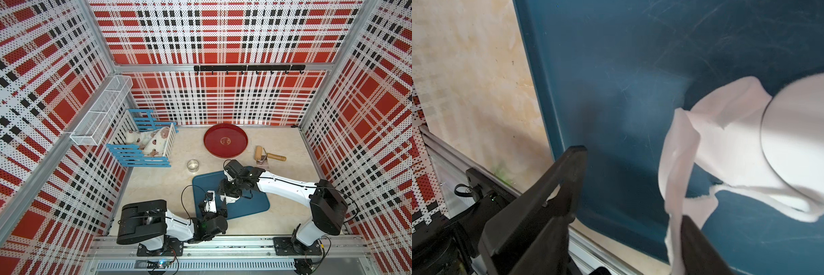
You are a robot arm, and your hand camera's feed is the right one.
Query: Along the hand's own axes, what displacement gets it to the blue tray at (642, 11)? A rough figure will do. Tell me briefly.
Result: The move is 1 cm to the right, 7 cm up and 9 cm forward.
